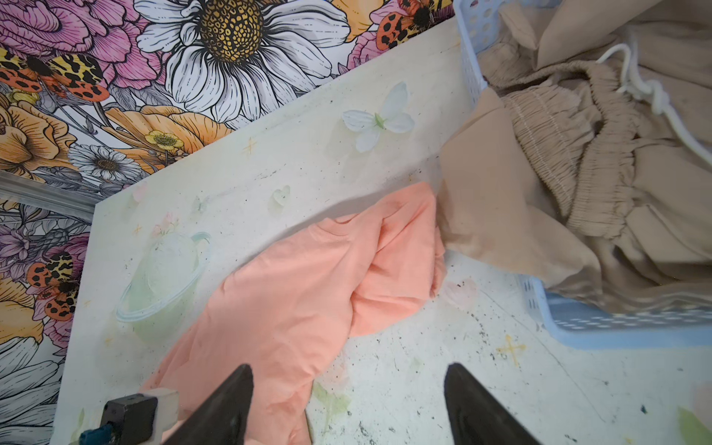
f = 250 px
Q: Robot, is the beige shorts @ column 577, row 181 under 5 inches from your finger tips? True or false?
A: False
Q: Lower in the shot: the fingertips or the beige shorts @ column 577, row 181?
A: The fingertips
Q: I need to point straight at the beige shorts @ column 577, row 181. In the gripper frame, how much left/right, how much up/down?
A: Right 8.1 inches; up 1.1 inches
